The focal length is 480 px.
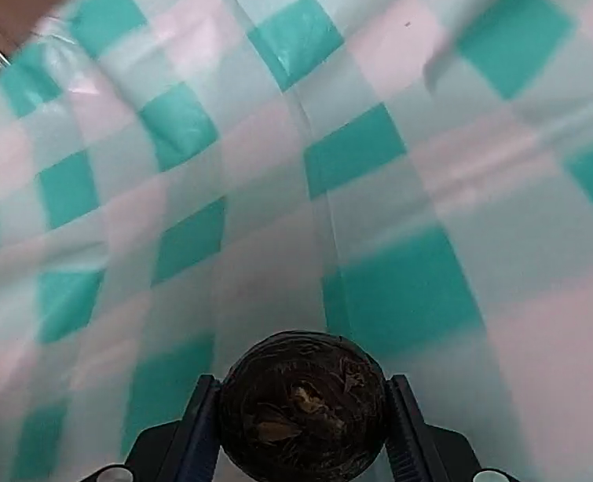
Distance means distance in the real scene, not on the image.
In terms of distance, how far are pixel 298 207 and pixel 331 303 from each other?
0.07 metres

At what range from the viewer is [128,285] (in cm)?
30.3

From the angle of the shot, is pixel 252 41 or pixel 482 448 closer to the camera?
pixel 482 448

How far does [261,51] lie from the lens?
330 millimetres

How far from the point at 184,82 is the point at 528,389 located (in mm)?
314

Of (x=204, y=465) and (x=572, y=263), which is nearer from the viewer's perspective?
(x=204, y=465)

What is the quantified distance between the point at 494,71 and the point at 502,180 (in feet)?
0.25

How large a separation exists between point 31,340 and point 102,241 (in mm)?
96

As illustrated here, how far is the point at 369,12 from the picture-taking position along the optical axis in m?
0.30

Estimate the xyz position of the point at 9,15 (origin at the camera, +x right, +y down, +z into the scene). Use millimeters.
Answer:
(-2475, -1997, 3321)

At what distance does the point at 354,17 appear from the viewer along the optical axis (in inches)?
11.94

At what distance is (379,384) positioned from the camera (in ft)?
0.36

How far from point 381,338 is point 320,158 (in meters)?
0.14

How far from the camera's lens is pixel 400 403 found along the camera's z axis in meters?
0.10

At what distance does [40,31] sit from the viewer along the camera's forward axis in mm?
344

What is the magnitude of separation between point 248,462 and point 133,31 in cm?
34.1

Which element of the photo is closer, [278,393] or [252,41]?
[278,393]

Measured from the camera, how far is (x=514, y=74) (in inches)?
8.55

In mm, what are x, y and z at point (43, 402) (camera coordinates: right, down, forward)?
(-164, 102, 269)

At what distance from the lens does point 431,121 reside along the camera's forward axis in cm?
24.3

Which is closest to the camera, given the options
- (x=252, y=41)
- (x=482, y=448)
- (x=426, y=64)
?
(x=482, y=448)

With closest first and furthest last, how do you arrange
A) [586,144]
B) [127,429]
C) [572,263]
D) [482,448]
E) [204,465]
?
[204,465] < [482,448] < [572,263] < [586,144] < [127,429]

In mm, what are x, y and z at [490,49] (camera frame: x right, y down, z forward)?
(102, -103, 227)
